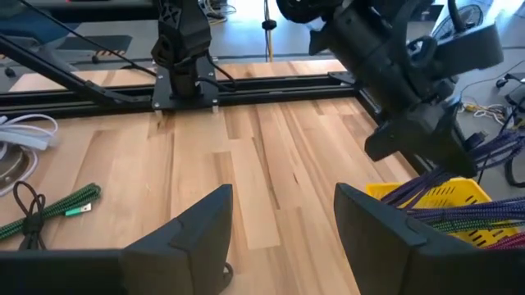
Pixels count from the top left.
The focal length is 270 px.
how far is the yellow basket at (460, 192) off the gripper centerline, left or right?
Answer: 25.7 centimetres to the right
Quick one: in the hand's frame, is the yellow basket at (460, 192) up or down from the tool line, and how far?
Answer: 12.4 centimetres down
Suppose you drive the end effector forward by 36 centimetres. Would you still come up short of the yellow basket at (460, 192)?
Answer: no
